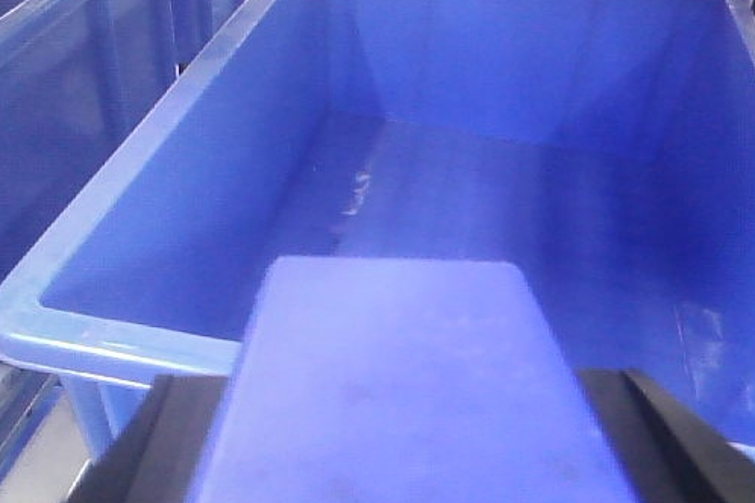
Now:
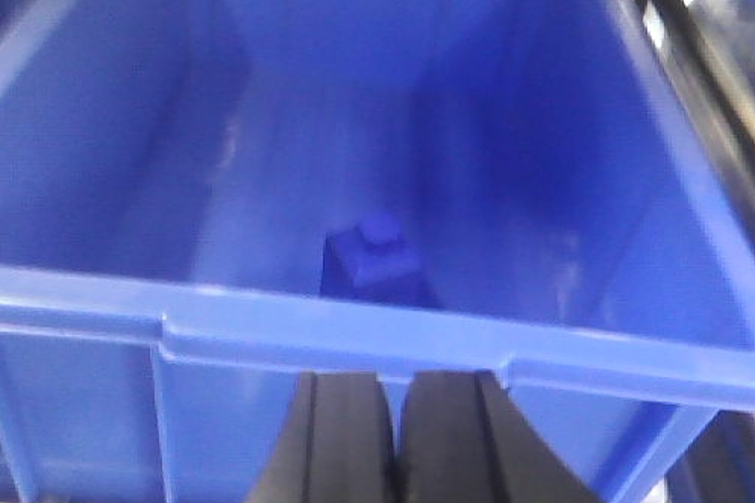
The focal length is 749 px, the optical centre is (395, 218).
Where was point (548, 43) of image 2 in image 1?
[693, 103]
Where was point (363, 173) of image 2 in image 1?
[489, 230]
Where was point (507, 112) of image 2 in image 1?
[644, 172]
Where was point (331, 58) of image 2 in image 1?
[463, 111]
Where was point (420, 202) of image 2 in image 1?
[547, 263]
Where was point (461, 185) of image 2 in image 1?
[592, 248]
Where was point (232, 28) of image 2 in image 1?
[369, 80]
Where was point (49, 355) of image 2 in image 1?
hidden
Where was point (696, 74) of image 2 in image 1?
out of view
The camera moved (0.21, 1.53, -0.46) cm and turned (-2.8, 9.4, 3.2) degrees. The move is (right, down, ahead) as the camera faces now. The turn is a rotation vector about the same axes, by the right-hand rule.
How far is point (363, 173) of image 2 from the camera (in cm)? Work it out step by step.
Same point in image 1: (489, 230)
Lens distortion: small
With the camera's turn undone = (489, 230) rotated by (2.8, -9.4, -3.2) degrees = (365, 192)
Parallax in y = 192 - 173 = 19 px
Pixels from centre = 192 - 218 = -26 px
Depth = (focal length * move down - pixels from centre * move ahead) / parallax = (749 * 1.53 - (-26) * (-0.46)) / 19 = (1145.97 - 11.96) / 19 = 1134.01 / 19 = 59.7 cm
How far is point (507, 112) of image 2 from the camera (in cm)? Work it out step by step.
Same point in image 1: (644, 172)
Lens distortion: small
With the camera's turn undone = (644, 172) rotated by (2.8, -9.4, -3.2) degrees = (511, 128)
Parallax in y = 128 - 112 = 16 px
Pixels from centre = 128 - 218 = -90 px
Depth = (focal length * move down - pixels from centre * move ahead) / parallax = (749 * 1.53 - (-90) * (-0.46)) / 16 = (1145.97 - 41.4) / 16 = 1104.57 / 16 = 69.0 cm
